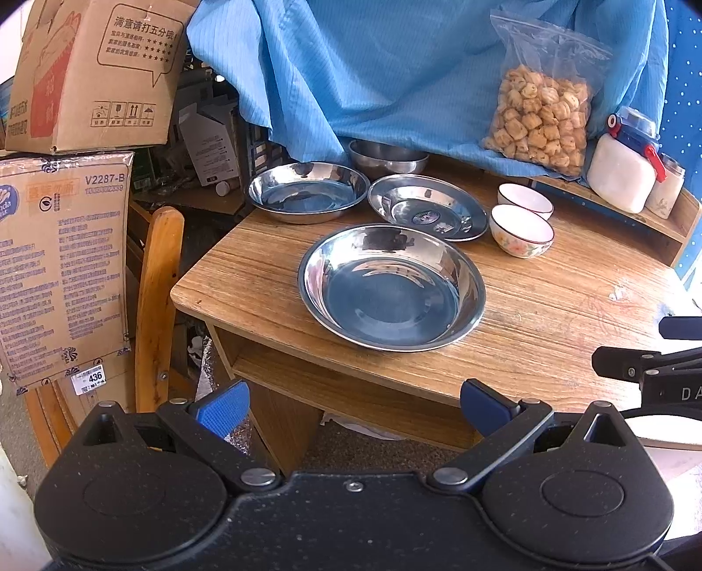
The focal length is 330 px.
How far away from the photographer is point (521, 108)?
14.33 inches

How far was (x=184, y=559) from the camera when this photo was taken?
3.5 cm

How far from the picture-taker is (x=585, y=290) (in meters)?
0.315

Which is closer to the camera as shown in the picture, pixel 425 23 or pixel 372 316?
pixel 372 316

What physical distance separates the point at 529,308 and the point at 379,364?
165 millimetres

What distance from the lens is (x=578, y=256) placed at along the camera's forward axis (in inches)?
14.41

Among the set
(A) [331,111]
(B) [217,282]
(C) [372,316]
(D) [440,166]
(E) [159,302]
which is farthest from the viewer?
(D) [440,166]

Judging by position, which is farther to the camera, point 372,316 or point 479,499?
point 372,316

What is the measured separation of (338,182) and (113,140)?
301 millimetres

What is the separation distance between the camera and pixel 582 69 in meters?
0.303

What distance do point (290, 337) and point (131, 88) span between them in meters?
0.338

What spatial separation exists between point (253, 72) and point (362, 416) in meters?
0.430

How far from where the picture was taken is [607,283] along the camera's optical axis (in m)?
0.325

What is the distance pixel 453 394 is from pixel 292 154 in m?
0.386

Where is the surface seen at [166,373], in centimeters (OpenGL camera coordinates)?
(-28.8, -10.9, -43.5)

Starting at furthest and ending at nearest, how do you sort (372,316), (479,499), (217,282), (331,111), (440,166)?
(440,166) → (331,111) → (217,282) → (372,316) → (479,499)

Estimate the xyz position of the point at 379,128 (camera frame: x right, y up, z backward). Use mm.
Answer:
(40, 282, -482)

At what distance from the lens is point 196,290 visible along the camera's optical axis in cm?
29.6

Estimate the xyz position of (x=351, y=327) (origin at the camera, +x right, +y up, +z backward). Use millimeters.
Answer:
(-3, -20, -254)

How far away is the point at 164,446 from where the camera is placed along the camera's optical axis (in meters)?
0.076

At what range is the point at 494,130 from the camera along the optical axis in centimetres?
41.9

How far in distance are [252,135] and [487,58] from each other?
1.277ft

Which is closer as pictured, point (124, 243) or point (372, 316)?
point (372, 316)
